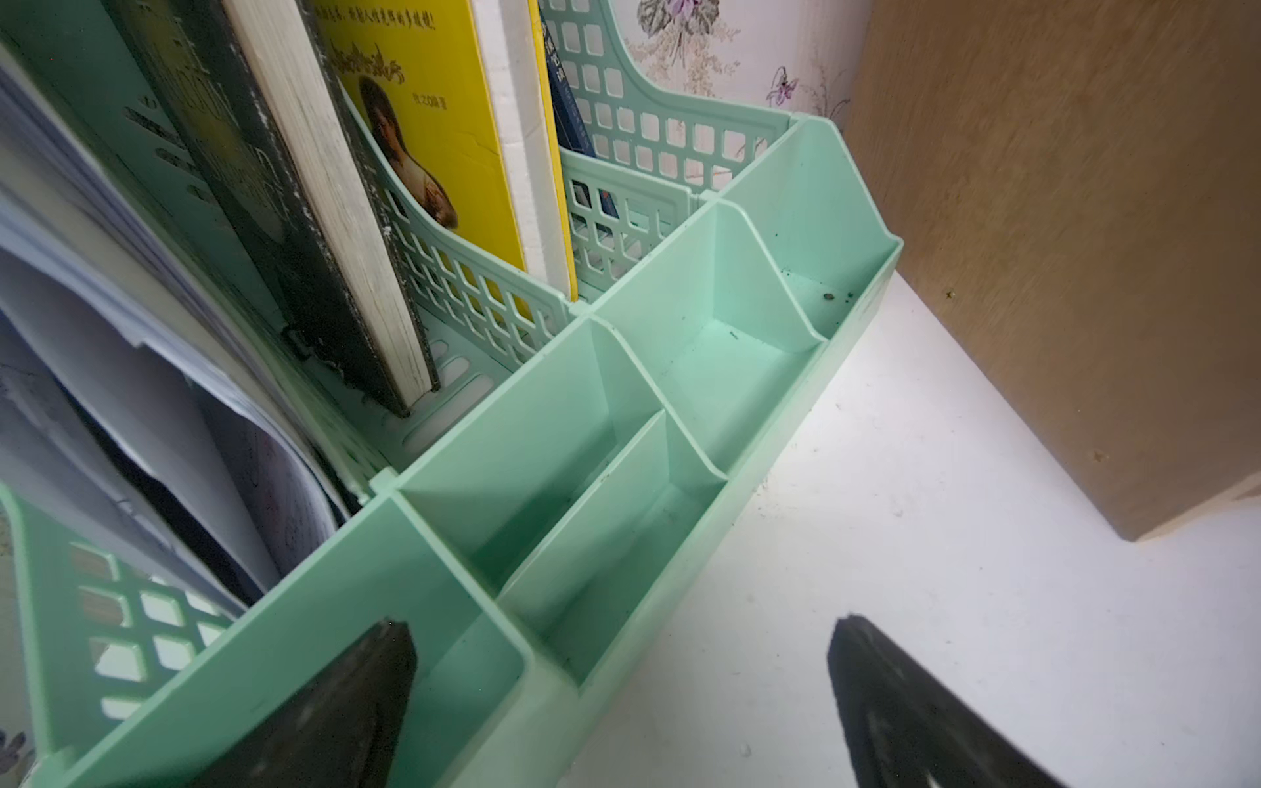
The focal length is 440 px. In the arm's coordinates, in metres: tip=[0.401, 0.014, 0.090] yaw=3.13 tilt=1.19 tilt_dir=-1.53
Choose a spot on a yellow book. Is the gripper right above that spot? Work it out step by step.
Yellow book: pixel (427, 58)
Spot straight below the gripper: (652, 702)
Error right in the image: about -0.079 m
Error up in the image: about 0.204 m
Image right, in the arm's axes = (cos(yaw), sin(yaw)) = (cos(3.13), sin(3.13)) = (-1.000, 0.012)
Image up, in the arm's axes = (-sin(yaw), cos(yaw)) = (-0.012, -1.000)
Move = error right * image right + error up * image up = -0.079 * (-1.000, 0.012) + 0.204 * (-0.012, -1.000) = (0.077, -0.205) m
New position = tip + move = (0.401, 0.014) + (0.077, -0.205) = (0.478, -0.191) m
Length of the move = sqrt(0.077^2 + (-0.205)^2) = 0.219 m
Lined up (within 0.02 m)? 0.219 >= 0.02, so no
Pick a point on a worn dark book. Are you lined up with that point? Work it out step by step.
Worn dark book: pixel (299, 203)
Spot straight below the gripper: (652, 702)
Error right in the image: about -0.127 m
Error up in the image: about 0.145 m
Image right, in the arm's axes = (cos(yaw), sin(yaw)) = (cos(3.13), sin(3.13)) = (-1.000, 0.012)
Image up, in the arm's axes = (-sin(yaw), cos(yaw)) = (-0.012, -1.000)
Move = error right * image right + error up * image up = -0.127 * (-1.000, 0.012) + 0.145 * (-0.012, -1.000) = (0.125, -0.147) m
New position = tip + move = (0.401, 0.014) + (0.125, -0.147) = (0.526, -0.133) m
Length of the move = sqrt(0.125^2 + (-0.147)^2) = 0.193 m
Lined up (within 0.02 m)? 0.193 >= 0.02, so no
